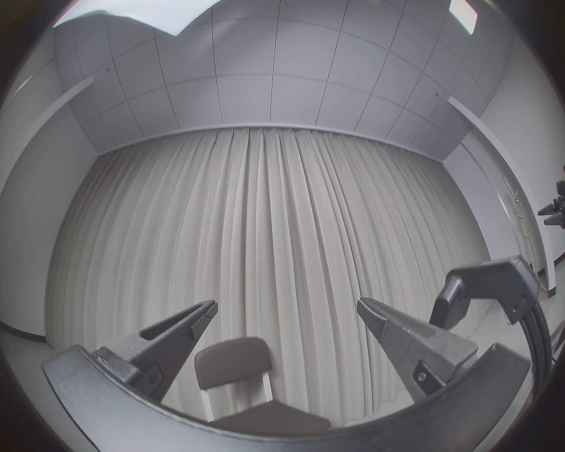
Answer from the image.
- which of the point at [166, 111] and the point at [365, 276] does the camera see from farther away
- The point at [166, 111].
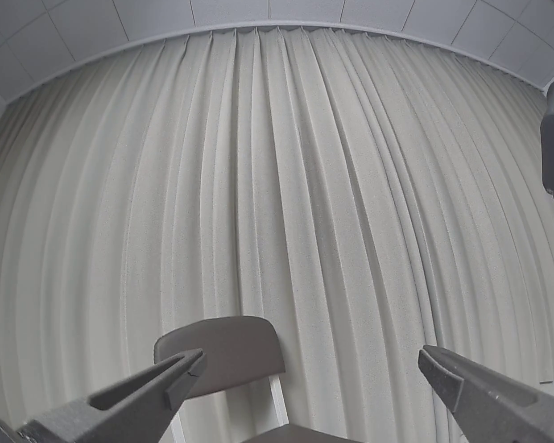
- which of the point at [180, 143] and the point at [110, 255] does the camera see from farther away
- The point at [180, 143].
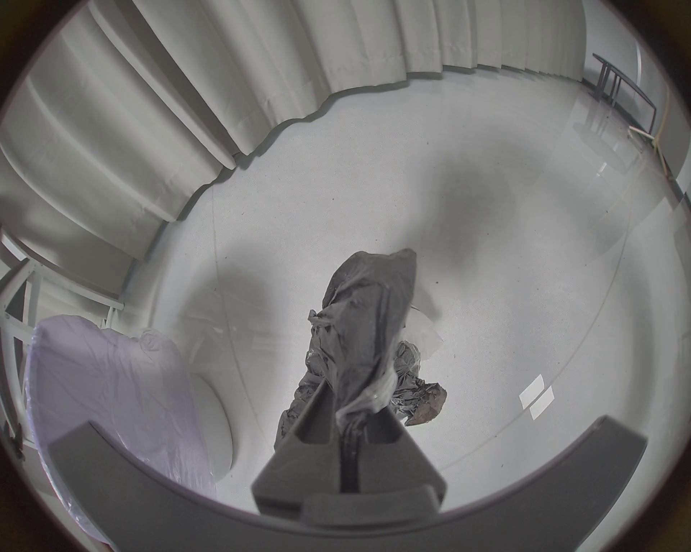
- which of the point at [205, 152] and the point at [300, 279] does the camera see from farther away
- The point at [205, 152].
